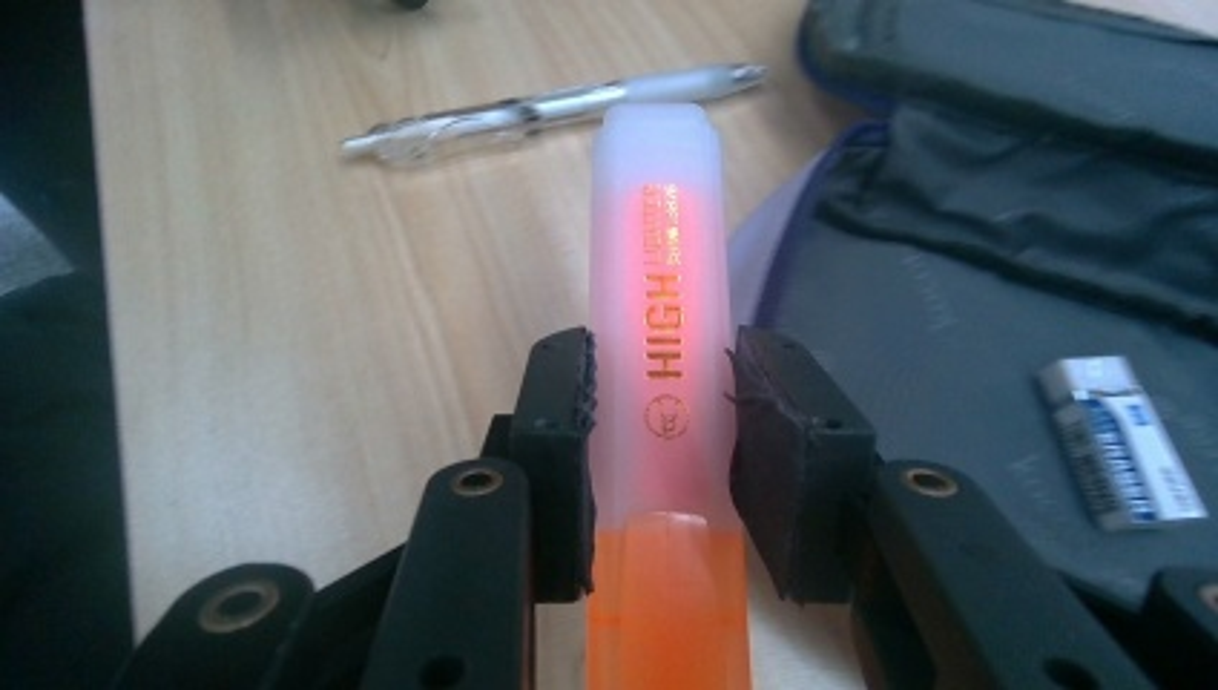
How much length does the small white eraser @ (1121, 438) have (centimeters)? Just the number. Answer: 4.3
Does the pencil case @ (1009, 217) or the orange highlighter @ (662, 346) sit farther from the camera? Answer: pencil case
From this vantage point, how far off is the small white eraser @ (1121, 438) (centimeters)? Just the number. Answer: 15.4
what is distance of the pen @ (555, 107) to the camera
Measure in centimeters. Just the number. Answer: 20.9
